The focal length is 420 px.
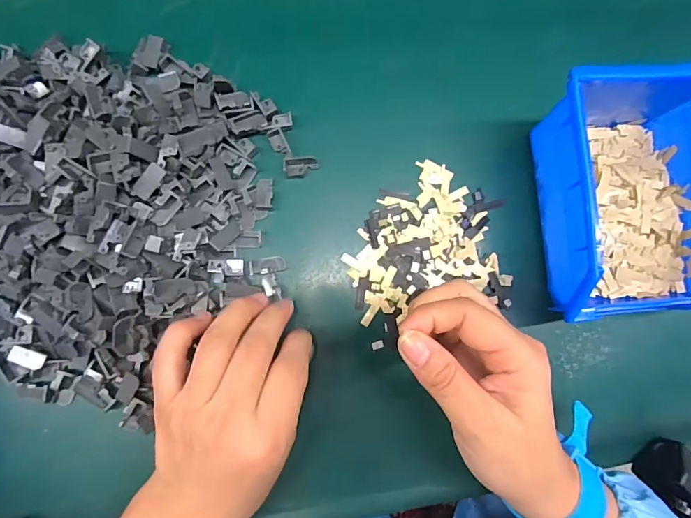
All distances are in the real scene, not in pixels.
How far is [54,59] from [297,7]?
0.510 ft

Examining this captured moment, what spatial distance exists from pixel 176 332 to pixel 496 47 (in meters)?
0.272

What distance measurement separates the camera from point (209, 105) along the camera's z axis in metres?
0.272

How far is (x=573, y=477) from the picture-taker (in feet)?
0.681

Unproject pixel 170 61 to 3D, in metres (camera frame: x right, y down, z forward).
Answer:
(-0.113, -0.129, 0.280)

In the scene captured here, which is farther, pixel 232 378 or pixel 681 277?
pixel 681 277

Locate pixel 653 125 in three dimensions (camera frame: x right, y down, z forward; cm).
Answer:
(21.6, -9.4, 28.6)

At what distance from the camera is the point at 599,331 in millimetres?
281

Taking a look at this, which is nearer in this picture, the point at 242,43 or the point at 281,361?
the point at 281,361

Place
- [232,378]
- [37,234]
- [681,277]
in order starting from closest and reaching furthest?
[232,378] → [37,234] → [681,277]

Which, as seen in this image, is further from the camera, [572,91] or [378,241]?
[378,241]

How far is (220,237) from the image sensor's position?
26.9 cm

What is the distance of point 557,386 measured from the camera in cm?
28.0

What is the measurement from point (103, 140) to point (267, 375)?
16.9 centimetres

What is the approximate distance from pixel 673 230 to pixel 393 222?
18.2 centimetres

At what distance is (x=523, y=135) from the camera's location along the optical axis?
29.3 centimetres

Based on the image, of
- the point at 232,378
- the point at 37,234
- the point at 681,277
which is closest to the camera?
the point at 232,378

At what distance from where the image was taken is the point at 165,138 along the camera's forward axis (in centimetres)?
26.5

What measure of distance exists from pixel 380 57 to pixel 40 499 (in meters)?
0.351

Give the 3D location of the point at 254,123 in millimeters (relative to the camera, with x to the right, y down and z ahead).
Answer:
(-58, -88, 276)

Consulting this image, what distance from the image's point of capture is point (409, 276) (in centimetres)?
27.3

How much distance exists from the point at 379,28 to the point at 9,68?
22.6 cm

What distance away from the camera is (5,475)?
0.859 feet
